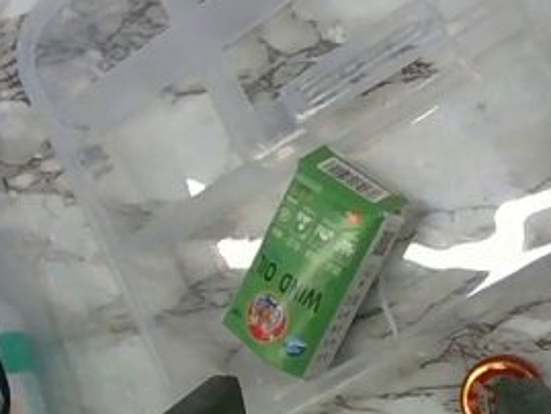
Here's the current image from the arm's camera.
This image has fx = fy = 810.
Point to a green box.
column 314, row 259

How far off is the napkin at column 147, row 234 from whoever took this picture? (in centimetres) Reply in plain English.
I can't tell, because I don't see any napkin.

Tell me the distance from the viewpoint to the point at column 349, row 3. (in centimetres) Reply in plain English.
Approximately 26.4 centimeters.

